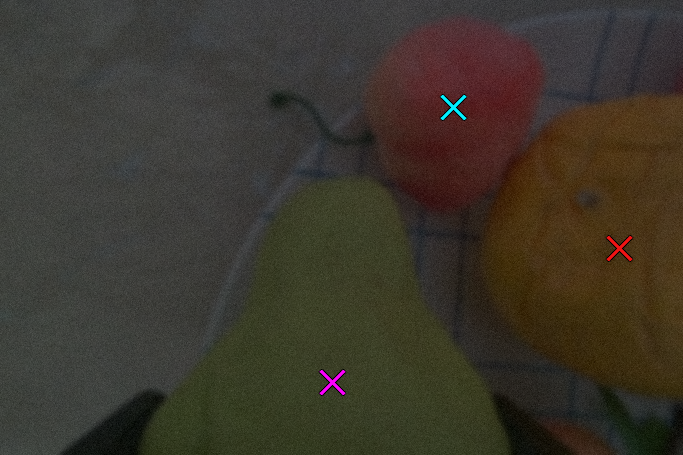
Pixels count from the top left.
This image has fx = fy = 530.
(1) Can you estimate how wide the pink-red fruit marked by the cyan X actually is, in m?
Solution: 0.038m
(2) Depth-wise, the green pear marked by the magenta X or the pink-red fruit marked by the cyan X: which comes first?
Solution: the green pear
